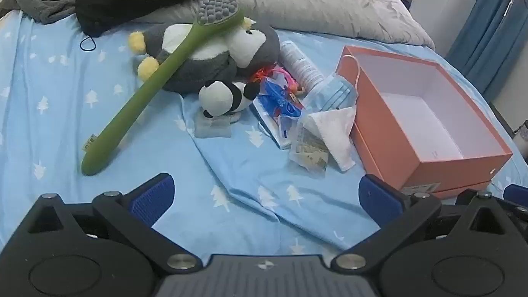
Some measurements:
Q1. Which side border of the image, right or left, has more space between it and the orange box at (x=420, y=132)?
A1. left

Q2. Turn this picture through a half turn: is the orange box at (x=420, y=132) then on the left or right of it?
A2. left

